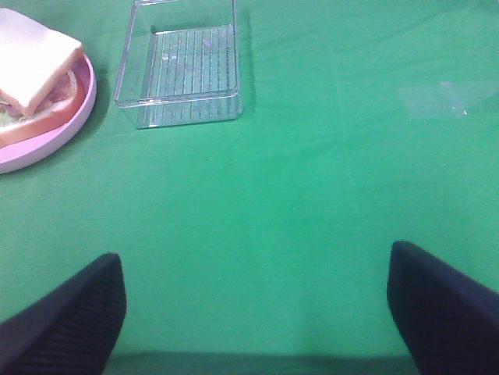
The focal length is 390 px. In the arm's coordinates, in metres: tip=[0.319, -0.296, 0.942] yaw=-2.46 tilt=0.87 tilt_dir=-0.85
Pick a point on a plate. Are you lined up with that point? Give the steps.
Plate: pixel (47, 137)
Where the gripper would land if lowered vertically: (254, 344)
Gap right in the image ≈ -0.233 m
Gap up in the image ≈ 0.220 m
Image right, in the arm's axes = (cos(yaw), sin(yaw)) = (cos(-2.46), sin(-2.46)) = (-0.777, -0.630)
Image up, in the arm's axes = (-sin(yaw), cos(yaw)) = (0.630, -0.777)
Move = gap right × image right + gap up × image up = -0.233 × (-0.777, -0.630) + 0.220 × (0.630, -0.777) = (0.320, -0.024) m
New position = tip + move = (0.319, -0.296) + (0.320, -0.024) = (0.639, -0.320) m
Length of the move = √(0.320² + (-0.024)²) = 0.321 m
Lined up (within 0.02 m)? 0.321 ≥ 0.02, so no
